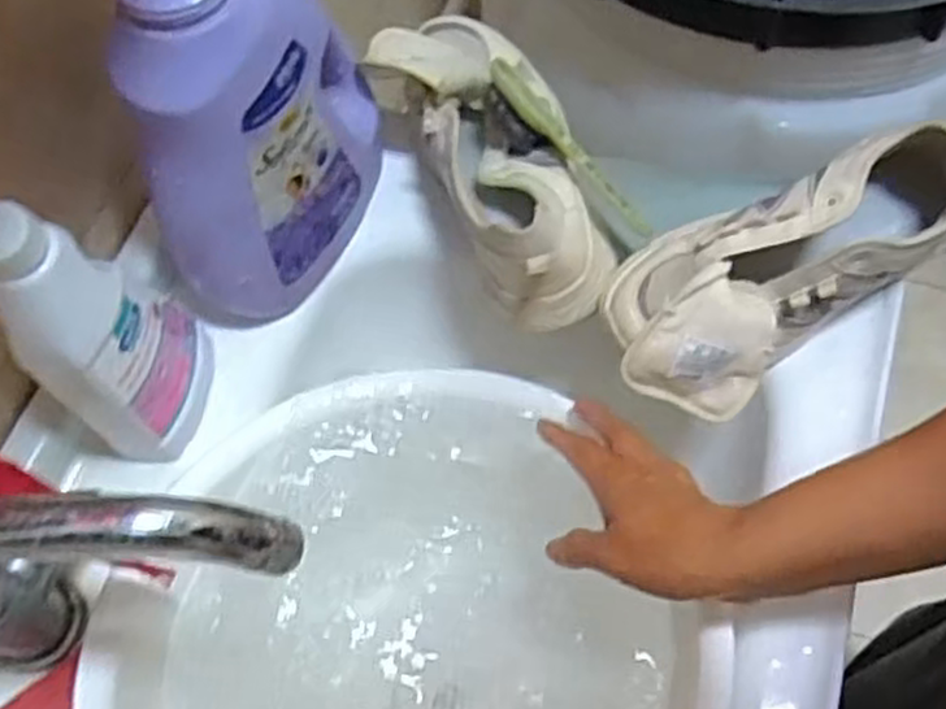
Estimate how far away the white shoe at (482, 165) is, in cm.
62.8
